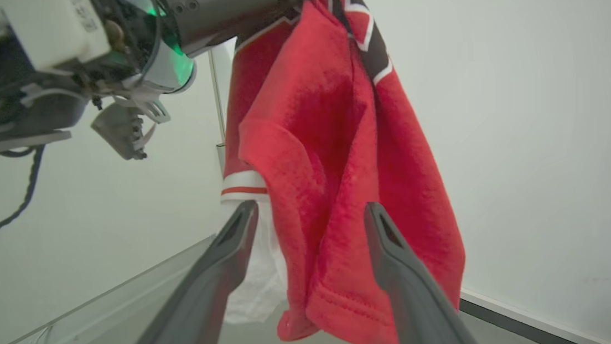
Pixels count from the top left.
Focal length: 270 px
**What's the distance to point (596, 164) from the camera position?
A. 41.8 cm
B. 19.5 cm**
A

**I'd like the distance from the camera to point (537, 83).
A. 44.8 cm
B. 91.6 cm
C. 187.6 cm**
A

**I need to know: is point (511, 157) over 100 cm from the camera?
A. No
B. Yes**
A

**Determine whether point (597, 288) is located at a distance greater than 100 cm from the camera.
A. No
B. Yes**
A

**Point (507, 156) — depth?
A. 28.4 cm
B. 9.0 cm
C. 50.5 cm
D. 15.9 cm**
C

